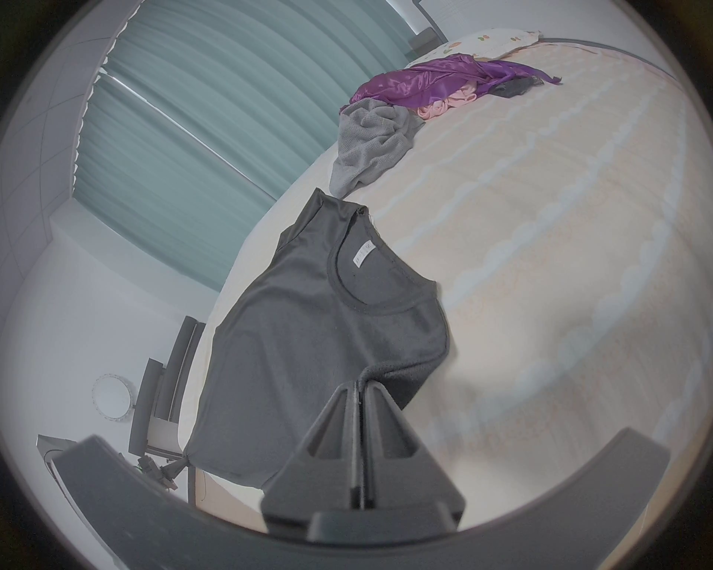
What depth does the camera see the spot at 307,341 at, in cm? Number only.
20.3
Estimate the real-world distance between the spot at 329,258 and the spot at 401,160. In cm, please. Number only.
20.8
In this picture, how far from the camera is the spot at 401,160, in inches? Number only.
11.2
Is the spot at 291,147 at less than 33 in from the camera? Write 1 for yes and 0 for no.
0
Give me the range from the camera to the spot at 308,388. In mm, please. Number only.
166
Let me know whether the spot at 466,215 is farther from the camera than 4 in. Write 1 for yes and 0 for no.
1
